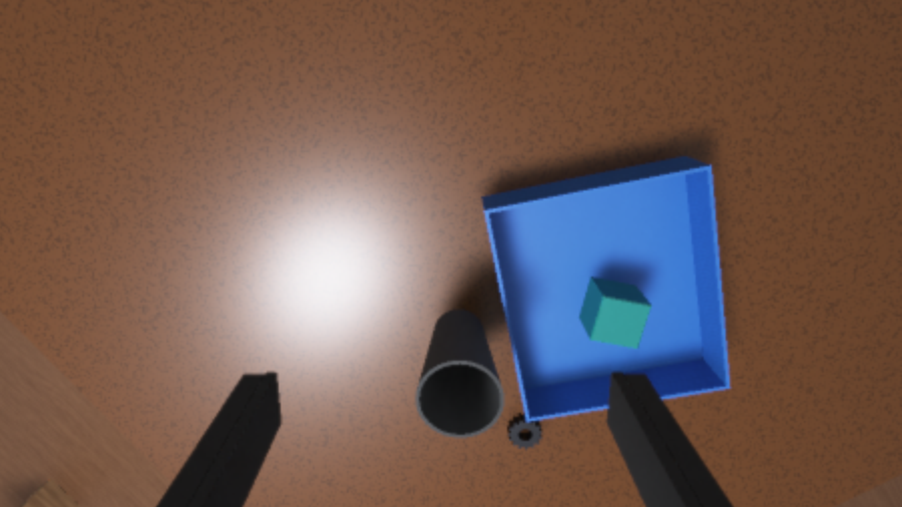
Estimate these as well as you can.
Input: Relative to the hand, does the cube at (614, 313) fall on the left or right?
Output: right
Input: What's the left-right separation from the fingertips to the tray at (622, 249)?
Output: right by 6.4in
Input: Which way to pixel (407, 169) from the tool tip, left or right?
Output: left
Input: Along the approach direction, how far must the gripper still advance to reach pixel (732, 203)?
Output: approx. 13.3in
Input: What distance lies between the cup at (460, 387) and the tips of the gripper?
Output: approx. 14.1in
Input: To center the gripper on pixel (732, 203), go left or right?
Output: right
